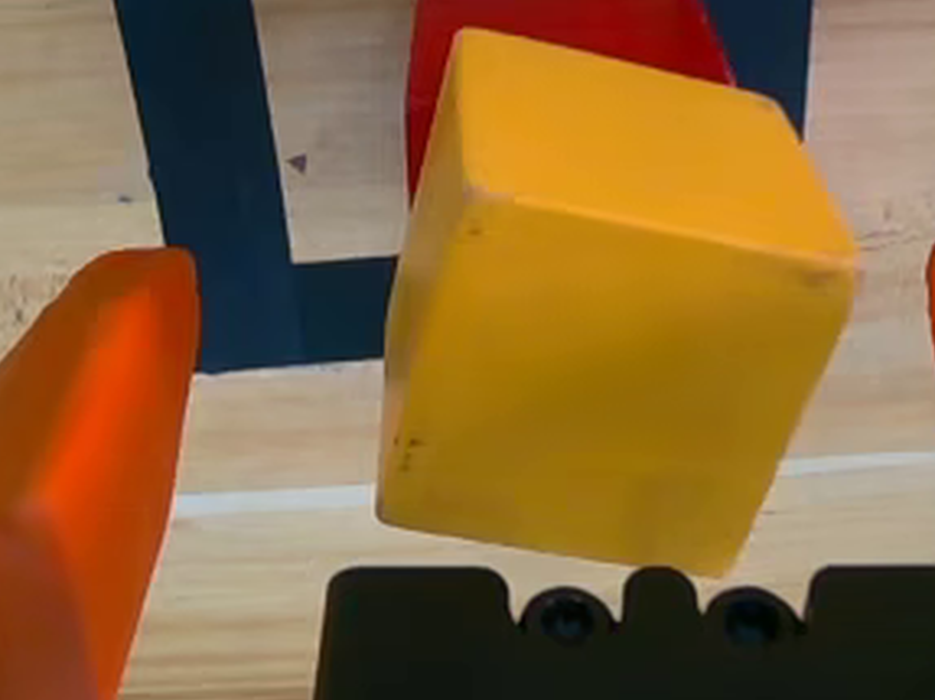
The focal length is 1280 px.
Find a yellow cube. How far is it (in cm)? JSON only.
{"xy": [627, 265], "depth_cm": 11.5}
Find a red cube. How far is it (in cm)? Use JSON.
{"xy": [656, 27], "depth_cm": 17.6}
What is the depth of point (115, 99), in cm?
19.1
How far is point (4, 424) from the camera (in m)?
0.11
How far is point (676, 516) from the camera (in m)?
0.13
